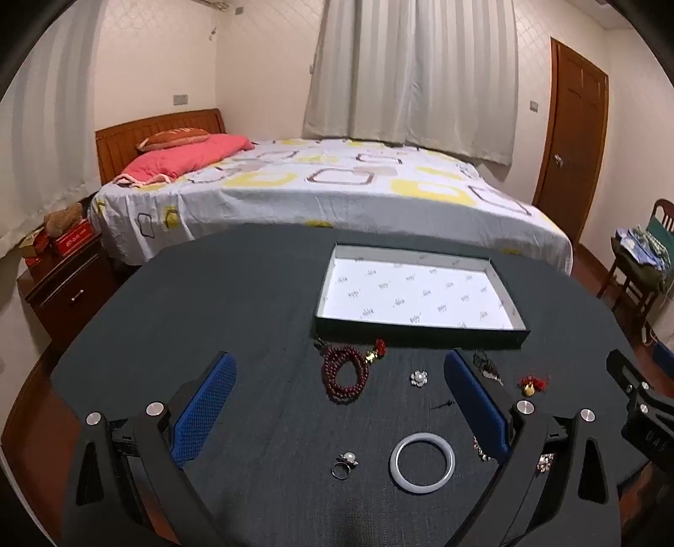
Which is the far one, the point at (260, 381) or the point at (178, 138)?
A. the point at (178, 138) B. the point at (260, 381)
A
Which is closer to the camera if you compare the point at (469, 275) and the point at (215, 142)?
A. the point at (215, 142) B. the point at (469, 275)
B
Estimate the distance between the camera and the point at (288, 469).
A. 73 millimetres B. 121 millimetres C. 201 millimetres
C
